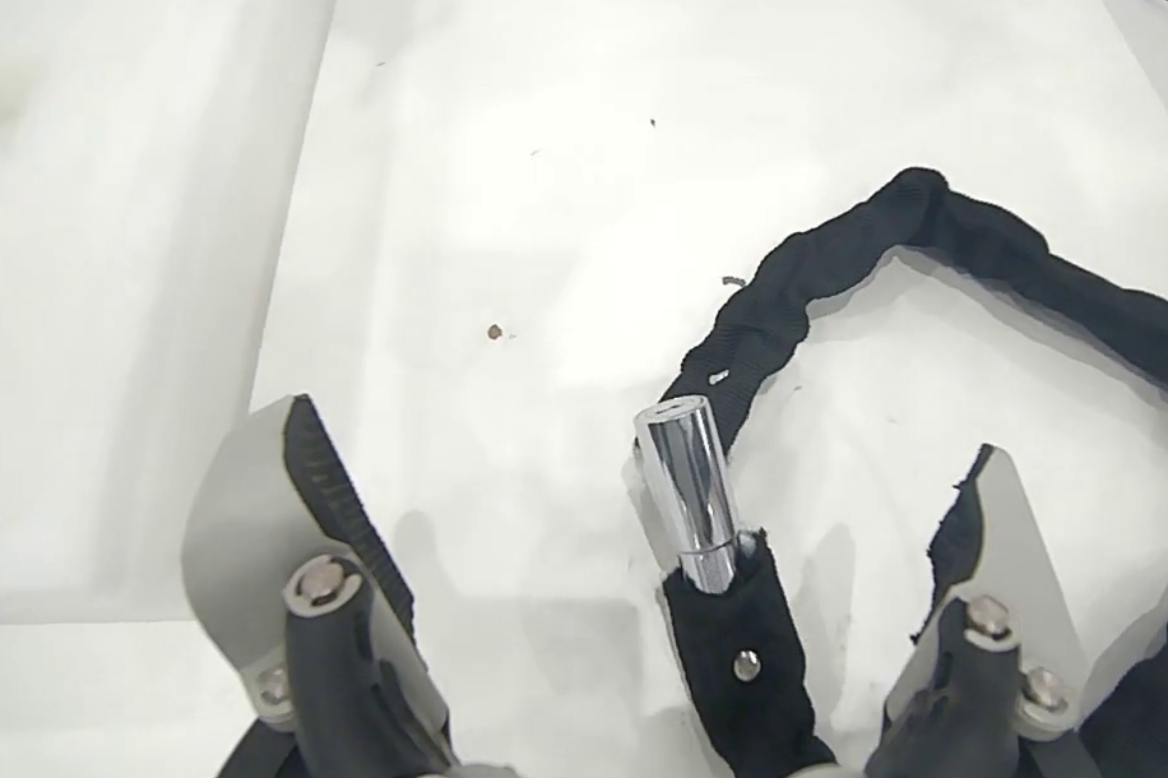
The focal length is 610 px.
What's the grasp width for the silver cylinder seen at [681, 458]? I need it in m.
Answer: roughly 0.019 metres
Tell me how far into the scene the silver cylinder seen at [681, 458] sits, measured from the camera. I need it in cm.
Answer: Depth: 14.3 centimetres.
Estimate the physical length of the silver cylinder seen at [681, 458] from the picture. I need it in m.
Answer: It's about 0.047 metres long.
